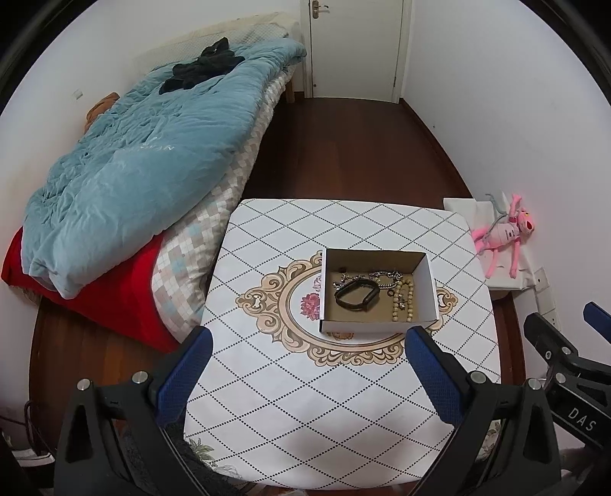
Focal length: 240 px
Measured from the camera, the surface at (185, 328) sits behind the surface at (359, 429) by 4.8 inches.
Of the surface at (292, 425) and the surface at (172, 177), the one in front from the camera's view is the surface at (292, 425).
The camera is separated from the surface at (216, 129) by 18.8 inches.
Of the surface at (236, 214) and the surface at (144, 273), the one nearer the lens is the surface at (144, 273).
